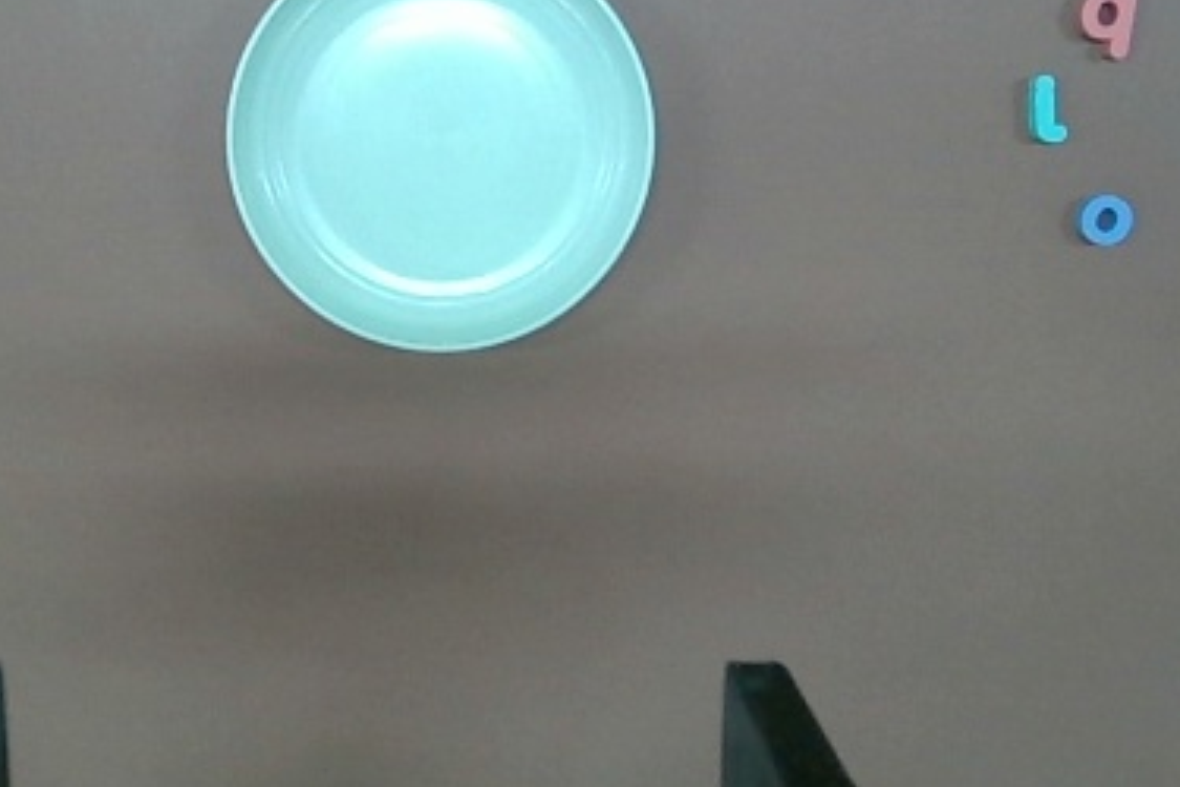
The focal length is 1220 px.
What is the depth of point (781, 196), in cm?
59.0
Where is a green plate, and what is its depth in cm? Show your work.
Position in the image: (438, 133)
Edges: (228, 138), (652, 138)
Apparent size = 652 − 228 = 424 px
Actual size ≈ 19.6 cm
Distance from the camera = focal length × actual size / apparent size = 1220 × 19.6 / 424 = 56.4 cm
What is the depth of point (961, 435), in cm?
60.6
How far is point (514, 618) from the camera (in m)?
0.617
